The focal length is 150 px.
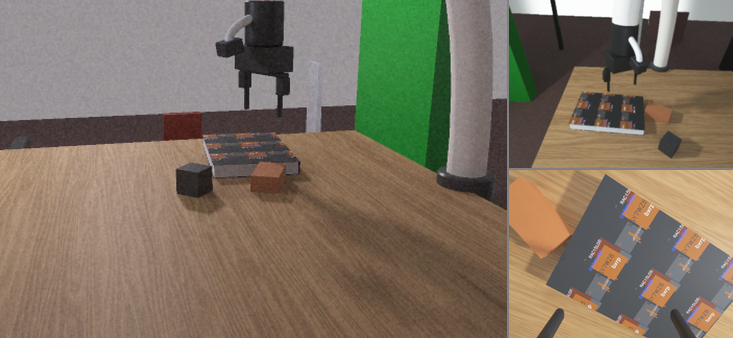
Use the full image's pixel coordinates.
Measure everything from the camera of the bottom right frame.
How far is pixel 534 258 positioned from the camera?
202 millimetres

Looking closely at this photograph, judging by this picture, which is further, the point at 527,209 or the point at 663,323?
the point at 663,323

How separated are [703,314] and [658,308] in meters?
0.060

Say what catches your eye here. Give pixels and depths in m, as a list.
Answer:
- book (642, 266): 0.182 m
- block (536, 218): 0.165 m

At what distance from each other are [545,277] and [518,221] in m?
0.081

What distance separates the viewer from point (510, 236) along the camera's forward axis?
0.195 metres

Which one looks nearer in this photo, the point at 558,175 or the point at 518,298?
the point at 558,175

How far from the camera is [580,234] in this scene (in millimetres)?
172

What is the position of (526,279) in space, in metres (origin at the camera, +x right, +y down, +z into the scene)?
(-0.132, 0.035, 0.208)

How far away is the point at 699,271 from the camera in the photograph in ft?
0.603

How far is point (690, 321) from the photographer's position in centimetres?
19.8

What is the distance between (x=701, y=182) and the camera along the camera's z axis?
0.607ft

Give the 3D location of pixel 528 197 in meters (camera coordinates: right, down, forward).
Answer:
(-0.099, -0.061, 0.161)

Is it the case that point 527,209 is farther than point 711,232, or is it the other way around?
point 711,232

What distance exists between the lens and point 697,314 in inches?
7.74

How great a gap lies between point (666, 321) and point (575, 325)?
0.437 feet

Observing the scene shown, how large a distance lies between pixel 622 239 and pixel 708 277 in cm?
11.7

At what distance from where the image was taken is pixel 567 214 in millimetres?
190
